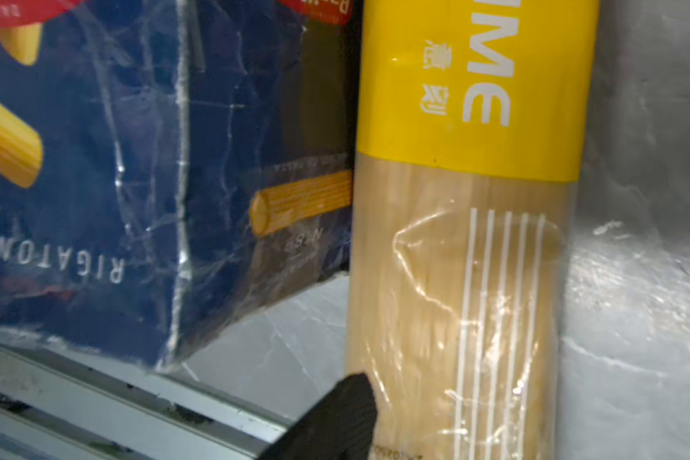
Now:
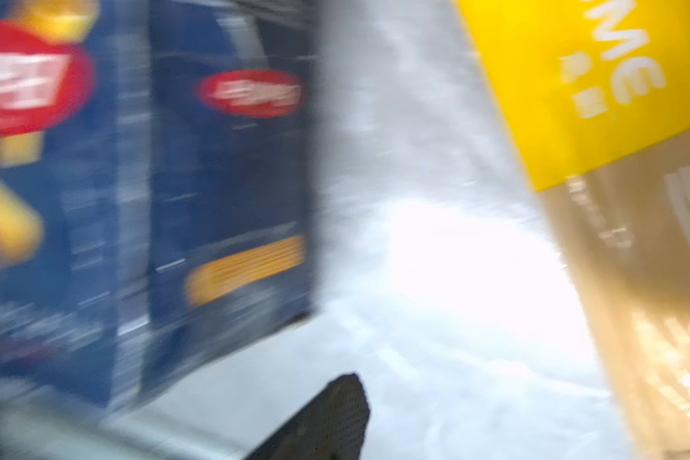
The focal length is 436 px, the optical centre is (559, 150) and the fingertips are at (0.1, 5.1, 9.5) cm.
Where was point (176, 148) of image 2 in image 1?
[217, 47]
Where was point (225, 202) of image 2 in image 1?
[277, 120]
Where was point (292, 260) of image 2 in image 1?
[339, 197]
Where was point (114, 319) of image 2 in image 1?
[144, 256]
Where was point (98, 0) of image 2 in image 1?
out of view
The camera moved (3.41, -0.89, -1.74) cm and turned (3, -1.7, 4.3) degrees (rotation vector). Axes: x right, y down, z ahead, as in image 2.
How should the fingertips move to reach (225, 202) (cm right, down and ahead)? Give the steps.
Same point in image 1: (277, 120)
Lens distortion: small
Without the rotation = (277, 120) rotated by (-3, 1.7, -4.3) degrees = (295, 164)
Shift in x = 295 - 225 = 70 px
Pixels from centre = 295 - 559 = -264 px
Depth = (focal length × move right - pixels from centre × move ahead) / shift = (436 × 3.41 - (-264) × (-1.74)) / 70 = (1486.76 - 459.36) / 70 = 1027.4 / 70 = 14.7 cm
Right of the camera = (x - centre x) × depth / focal length = (225 - 559) × 14.7 / 436 = -11.3 cm
Down from the camera = (y - centre y) × depth / focal length = (202 - 150) × 14.7 / 436 = 1.8 cm
From the fingertips = (right, down, depth) - fingertips = (-11.3, 1.8, 14.7) - (0.1, 5.1, 9.5) = (-11.4, -3.3, 5.2) cm
Between the fingers? no
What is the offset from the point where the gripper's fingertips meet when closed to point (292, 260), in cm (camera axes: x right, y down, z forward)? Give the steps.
Same point in image 1: (339, 197)
Lens distortion: small
Without the rotation = (339, 197) rotated by (-3, 1.7, -4.3) degrees = (358, 235)
Shift in x = 358 - 292 = 66 px
Pixels from centre = 358 - 559 = -201 px
Depth = (focal length × move right - pixels from centre × move ahead) / shift = (436 × 3.41 - (-201) × (-1.74)) / 66 = (1486.76 - 349.74) / 66 = 1137.02 / 66 = 17.2 cm
Right of the camera ≈ -10.6 cm
Down from the camera ≈ 4.1 cm
From the fingertips = (right, down, depth) - fingertips = (-10.6, 4.1, 17.2) - (0.1, 5.1, 9.5) = (-10.7, -1.0, 7.7) cm
Between the fingers? no
